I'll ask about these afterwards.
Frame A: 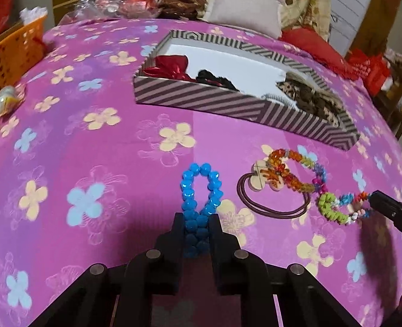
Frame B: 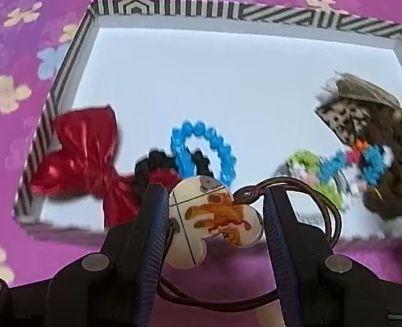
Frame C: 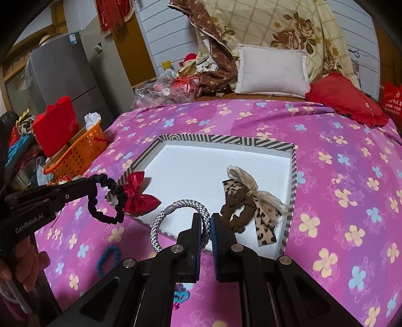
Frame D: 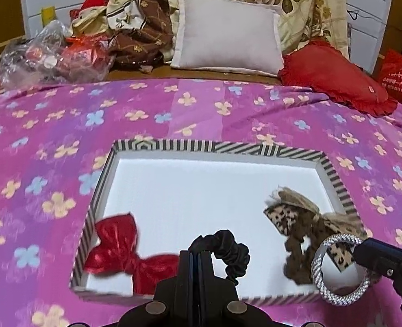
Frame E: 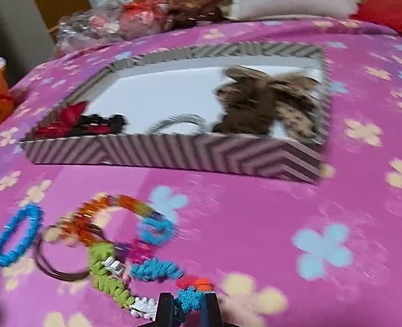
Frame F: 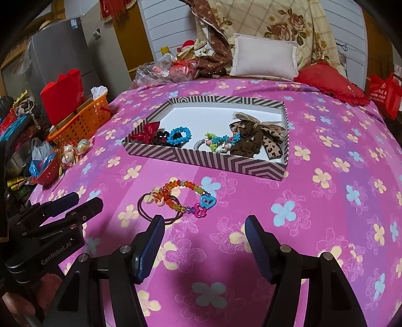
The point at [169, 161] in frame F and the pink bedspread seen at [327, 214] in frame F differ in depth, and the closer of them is the pink bedspread seen at [327, 214] in frame F.
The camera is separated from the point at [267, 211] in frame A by 15.0 centimetres.
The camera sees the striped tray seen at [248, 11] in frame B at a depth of 32.1 centimetres.
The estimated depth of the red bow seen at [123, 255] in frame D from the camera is 23.1 centimetres.
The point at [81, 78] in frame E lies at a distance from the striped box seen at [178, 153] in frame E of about 49.0 centimetres.
